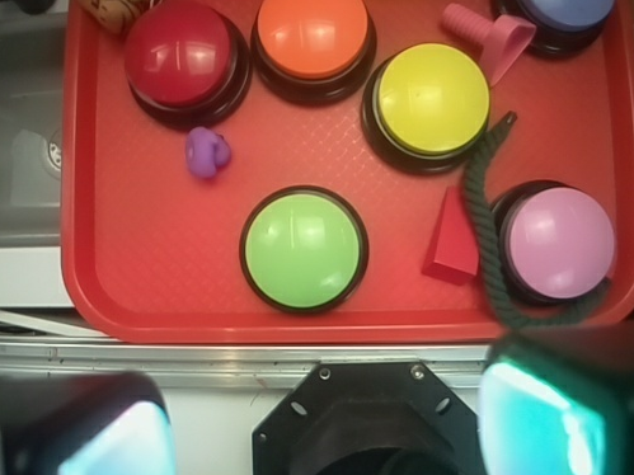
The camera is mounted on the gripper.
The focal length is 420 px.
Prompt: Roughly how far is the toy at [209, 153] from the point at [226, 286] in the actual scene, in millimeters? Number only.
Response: 90

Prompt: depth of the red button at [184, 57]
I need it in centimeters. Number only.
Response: 26.0

